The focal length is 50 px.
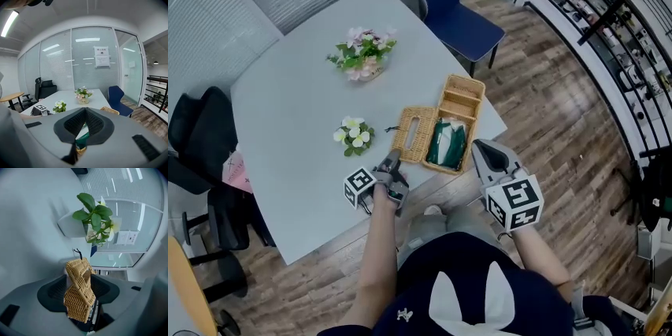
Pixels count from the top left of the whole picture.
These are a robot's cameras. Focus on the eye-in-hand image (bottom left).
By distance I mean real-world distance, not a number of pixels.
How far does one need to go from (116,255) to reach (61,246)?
7.950 feet

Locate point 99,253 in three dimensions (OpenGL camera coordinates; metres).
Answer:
(0.763, -0.056, -2.336)

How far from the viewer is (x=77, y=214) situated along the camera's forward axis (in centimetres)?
7.0

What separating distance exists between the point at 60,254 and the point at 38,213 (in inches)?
4.11

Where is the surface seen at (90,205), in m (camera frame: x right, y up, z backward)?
(0.013, 0.075, -0.063)

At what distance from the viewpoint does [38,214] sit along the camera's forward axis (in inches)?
2.14

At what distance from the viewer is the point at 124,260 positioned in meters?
1.777

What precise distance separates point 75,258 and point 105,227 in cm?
16.8

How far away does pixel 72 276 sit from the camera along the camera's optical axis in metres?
0.098

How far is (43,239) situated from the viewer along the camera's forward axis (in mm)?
74

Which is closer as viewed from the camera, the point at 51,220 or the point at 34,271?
the point at 34,271

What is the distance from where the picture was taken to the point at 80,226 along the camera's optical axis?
9.7cm

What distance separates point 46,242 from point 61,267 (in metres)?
0.080

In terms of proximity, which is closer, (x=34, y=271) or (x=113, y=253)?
(x=34, y=271)

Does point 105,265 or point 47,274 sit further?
point 105,265

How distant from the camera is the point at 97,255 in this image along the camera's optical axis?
225.9 cm

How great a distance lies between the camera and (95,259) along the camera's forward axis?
2.168 meters

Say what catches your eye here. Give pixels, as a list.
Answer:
- lid [78, 294]
